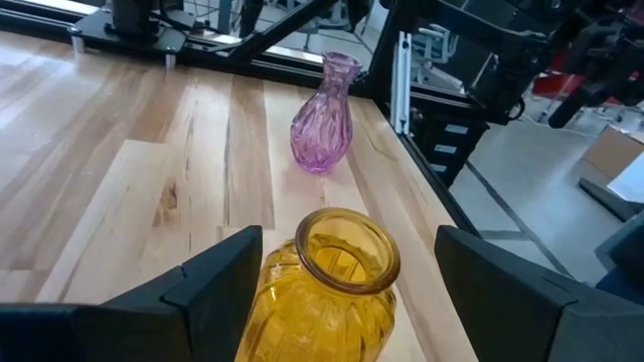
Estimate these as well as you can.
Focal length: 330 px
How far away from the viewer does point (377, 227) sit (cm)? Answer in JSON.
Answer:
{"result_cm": 12.0}
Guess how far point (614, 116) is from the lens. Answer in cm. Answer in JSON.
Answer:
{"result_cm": 414.9}
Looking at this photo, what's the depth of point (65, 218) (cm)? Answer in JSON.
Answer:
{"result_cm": 21.4}
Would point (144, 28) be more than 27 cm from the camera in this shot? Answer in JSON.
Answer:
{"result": true}
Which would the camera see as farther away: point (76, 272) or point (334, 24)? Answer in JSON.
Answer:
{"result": "point (334, 24)"}
